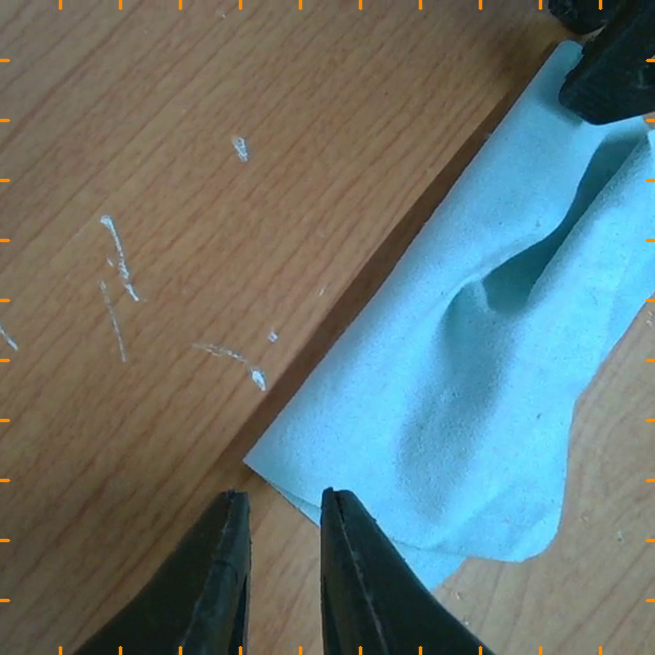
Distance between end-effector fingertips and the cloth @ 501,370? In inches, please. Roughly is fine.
2 inches
